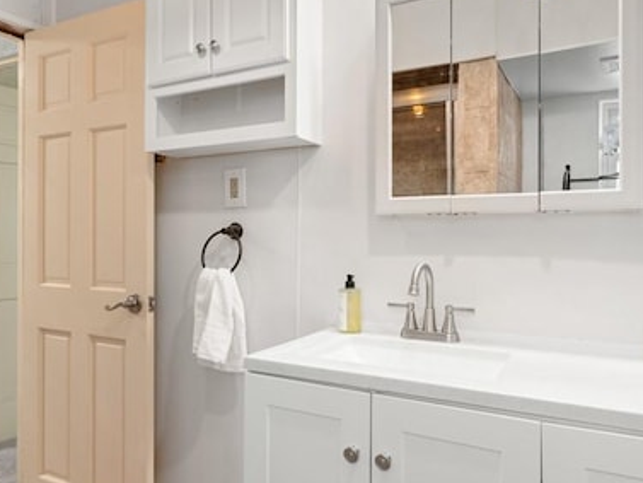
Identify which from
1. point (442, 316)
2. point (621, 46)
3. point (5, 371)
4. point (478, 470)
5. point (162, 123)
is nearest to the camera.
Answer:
point (478, 470)

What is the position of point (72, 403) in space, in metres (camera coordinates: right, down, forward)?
(-1.03, 0.67, 2.23)

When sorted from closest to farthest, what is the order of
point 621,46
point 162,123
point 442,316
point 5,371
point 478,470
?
point 478,470 → point 621,46 → point 442,316 → point 162,123 → point 5,371

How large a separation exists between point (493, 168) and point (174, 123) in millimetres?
1161

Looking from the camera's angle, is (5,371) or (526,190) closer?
(526,190)

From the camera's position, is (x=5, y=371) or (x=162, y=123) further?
(x=5, y=371)

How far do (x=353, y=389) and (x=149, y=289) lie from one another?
3.48ft

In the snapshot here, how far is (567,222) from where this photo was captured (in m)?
1.53

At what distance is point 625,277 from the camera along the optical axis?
1.46m

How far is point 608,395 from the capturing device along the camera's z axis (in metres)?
1.14

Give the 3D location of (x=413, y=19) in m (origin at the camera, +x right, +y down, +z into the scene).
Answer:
(0.28, -0.68, 1.68)

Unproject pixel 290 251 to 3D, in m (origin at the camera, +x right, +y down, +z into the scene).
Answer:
(-0.11, 0.04, 1.93)

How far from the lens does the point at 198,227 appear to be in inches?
83.5

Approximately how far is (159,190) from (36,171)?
22.8 inches

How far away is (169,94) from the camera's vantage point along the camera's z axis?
1940 millimetres

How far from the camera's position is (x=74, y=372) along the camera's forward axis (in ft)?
7.29

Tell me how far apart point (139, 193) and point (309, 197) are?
2.19 ft

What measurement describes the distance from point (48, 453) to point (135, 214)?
1124 millimetres

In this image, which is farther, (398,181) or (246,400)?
(398,181)

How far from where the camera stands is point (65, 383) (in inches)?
88.6

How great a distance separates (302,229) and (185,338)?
2.24 ft

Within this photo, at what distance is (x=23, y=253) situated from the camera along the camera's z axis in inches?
93.1

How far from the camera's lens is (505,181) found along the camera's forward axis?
156cm
